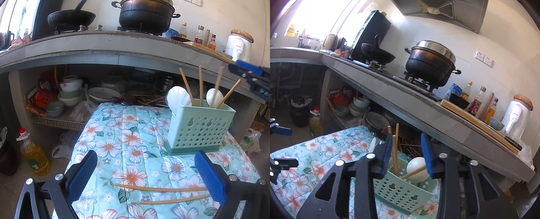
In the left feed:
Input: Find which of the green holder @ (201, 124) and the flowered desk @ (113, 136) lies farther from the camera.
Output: The flowered desk.
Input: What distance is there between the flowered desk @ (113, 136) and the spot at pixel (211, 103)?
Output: About 278 mm.
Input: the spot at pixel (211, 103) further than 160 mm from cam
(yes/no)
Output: Yes.
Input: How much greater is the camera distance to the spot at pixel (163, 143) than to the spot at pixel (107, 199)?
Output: About 169 mm.
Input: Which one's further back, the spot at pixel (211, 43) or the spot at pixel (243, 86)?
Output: The spot at pixel (211, 43).
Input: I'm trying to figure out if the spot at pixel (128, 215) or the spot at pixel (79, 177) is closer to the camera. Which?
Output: The spot at pixel (79, 177).
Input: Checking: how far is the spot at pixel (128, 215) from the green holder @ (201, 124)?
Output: About 252 mm.
